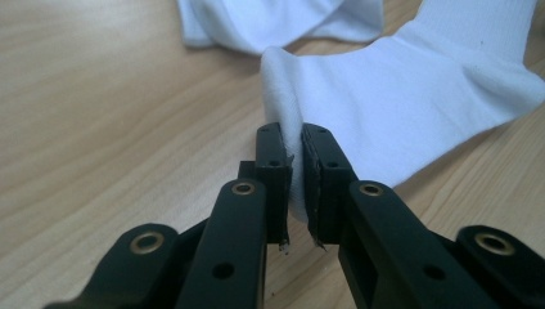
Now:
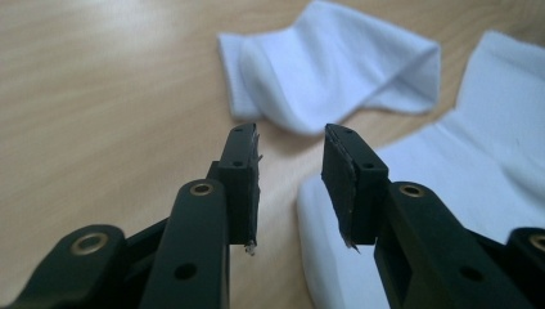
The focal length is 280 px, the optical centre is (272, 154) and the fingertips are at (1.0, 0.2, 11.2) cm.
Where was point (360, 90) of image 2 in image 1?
[308, 20]
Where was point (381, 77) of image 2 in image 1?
[328, 7]
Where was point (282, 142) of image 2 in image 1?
[233, 66]
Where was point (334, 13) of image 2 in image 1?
out of view
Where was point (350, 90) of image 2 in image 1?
[298, 18]
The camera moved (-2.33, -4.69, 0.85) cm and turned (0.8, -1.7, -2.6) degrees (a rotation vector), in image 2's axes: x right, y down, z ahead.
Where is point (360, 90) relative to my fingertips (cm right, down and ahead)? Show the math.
Same point in image 1: (308, 20)
Lens distortion: small
With the camera's turn undone = (308, 20) rotated by (-0.8, 1.7, 2.6) degrees = (322, 26)
Shift in y = 26 - 90 = -64 px
Pixels from centre = 26 - 154 = -128 px
Depth = (focal length * move down - pixels from centre * move ahead) / shift = (280 * (-4.69) - (-128) * 0.85) / (-64) = (-1313.2 - (-108.8)) / (-64) = -1204.4 / (-64) = 18.8 cm
Right of the camera = (x - centre x) * depth / focal length = (360 - 272) * 18.8 / 280 = 5.9 cm
Down from the camera = (y - centre y) * depth / focal length = (90 - 154) * 18.8 / 280 = -4.3 cm
From the fingertips = (right, down, depth) - fingertips = (5.9, -4.3, 18.8) - (1.0, 0.2, 11.2) = (4.9, -4.5, 7.6) cm
Between the fingers? no
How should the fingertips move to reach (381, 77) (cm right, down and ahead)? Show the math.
Same point in image 1: (328, 7)
Lens distortion: small
With the camera's turn undone = (328, 7) rotated by (-0.8, 1.7, 2.6) degrees = (343, 14)
Shift in y = 14 - 77 = -63 px
Pixels from centre = 14 - 154 = -140 px
Depth = (focal length * move down - pixels from centre * move ahead) / shift = (280 * (-4.69) - (-140) * 0.85) / (-63) = (-1313.2 - (-119)) / (-63) = -1194.2 / (-63) = 19.0 cm
Right of the camera = (x - centre x) * depth / focal length = (381 - 272) * 19.0 / 280 = 7.4 cm
Down from the camera = (y - centre y) * depth / focal length = (77 - 154) * 19.0 / 280 = -5.2 cm
From the fingertips = (right, down, depth) - fingertips = (7.4, -5.2, 19.0) - (1.0, 0.2, 11.2) = (6.4, -5.4, 7.8) cm
Between the fingers? no
